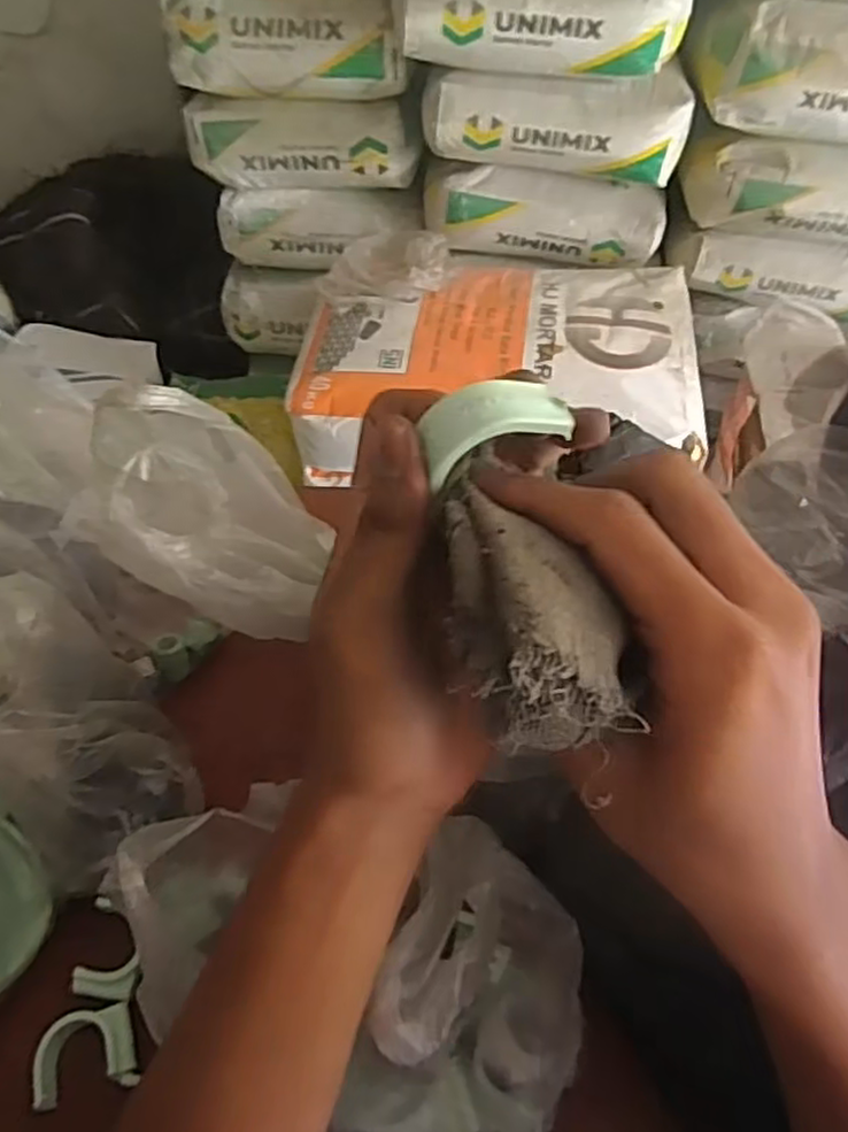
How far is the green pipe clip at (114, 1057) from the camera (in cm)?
40.5
